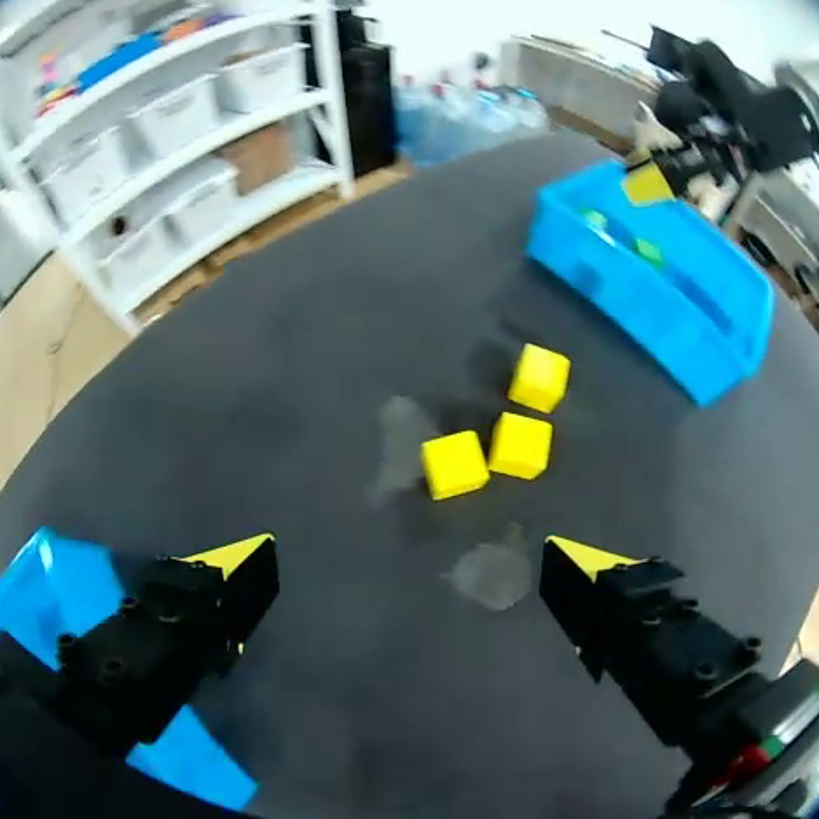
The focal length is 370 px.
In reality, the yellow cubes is 3 centimetres wide.
